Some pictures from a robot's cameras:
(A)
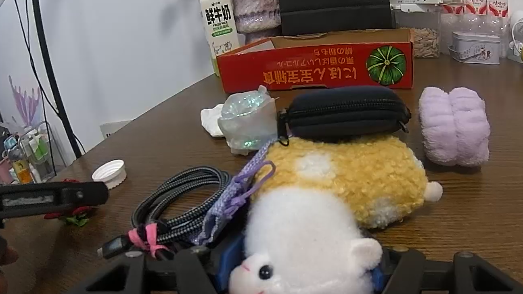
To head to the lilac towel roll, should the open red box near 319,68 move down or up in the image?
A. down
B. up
A

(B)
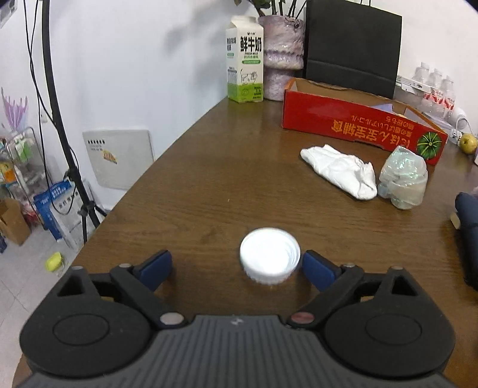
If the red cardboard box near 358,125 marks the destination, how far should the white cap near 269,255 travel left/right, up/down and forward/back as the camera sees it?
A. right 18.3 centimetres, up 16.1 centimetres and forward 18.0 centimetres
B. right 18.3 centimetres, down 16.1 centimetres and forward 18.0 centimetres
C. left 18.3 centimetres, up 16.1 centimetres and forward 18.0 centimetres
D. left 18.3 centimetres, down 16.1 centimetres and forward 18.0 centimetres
A

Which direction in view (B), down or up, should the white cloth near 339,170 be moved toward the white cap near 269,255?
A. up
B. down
B

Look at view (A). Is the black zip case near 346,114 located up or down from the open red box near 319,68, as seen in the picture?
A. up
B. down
B

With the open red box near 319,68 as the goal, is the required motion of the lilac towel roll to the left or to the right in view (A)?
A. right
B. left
B

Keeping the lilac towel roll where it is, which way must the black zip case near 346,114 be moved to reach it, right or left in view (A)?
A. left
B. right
B

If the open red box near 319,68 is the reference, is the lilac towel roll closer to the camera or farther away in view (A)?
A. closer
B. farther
A

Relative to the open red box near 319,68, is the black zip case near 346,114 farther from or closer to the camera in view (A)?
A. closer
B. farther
A

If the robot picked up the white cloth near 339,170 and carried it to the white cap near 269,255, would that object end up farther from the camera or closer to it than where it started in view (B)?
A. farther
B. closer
B

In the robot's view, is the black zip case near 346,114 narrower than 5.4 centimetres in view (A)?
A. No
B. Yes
B

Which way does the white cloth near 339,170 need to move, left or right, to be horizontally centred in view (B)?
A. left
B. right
A

